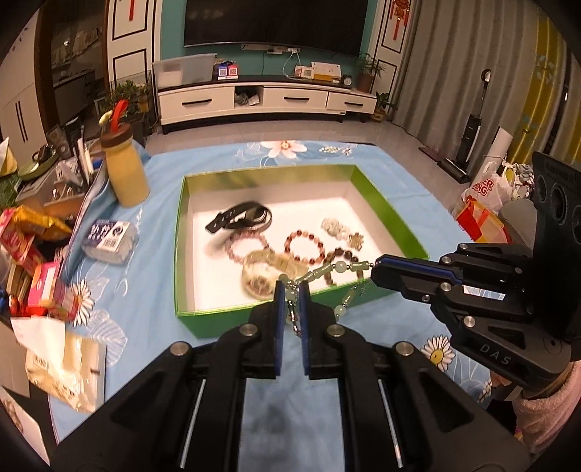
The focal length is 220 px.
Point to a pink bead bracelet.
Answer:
(240, 243)

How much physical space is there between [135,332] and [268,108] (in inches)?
73.29

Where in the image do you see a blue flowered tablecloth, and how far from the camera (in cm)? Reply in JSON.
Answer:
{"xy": [145, 291], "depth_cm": 22.9}

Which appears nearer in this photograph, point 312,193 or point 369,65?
point 312,193

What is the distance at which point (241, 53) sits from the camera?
145.6 centimetres

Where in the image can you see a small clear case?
(109, 236)

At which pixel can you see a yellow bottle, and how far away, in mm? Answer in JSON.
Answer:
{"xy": [125, 171], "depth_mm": 286}

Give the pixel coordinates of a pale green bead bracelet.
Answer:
(328,268)

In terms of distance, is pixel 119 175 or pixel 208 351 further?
pixel 119 175

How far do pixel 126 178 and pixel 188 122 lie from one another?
156.3 cm

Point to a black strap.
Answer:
(243,216)

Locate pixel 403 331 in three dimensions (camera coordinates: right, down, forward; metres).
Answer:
(0.143, 0.127, 0.236)

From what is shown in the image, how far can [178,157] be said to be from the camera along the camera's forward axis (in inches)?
17.17

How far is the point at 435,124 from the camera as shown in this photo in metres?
1.839

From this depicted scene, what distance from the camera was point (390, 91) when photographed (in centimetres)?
214.3

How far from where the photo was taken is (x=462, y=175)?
60.66 inches

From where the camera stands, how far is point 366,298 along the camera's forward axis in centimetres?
24.6

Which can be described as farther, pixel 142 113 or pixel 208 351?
pixel 142 113

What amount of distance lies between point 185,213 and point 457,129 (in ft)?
8.054

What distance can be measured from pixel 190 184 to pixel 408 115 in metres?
2.756

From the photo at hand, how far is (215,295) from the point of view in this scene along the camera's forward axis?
0.800 ft

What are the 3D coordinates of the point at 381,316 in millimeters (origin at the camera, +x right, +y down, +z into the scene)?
(114, 108, 250)

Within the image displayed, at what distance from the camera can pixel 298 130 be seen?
1716mm
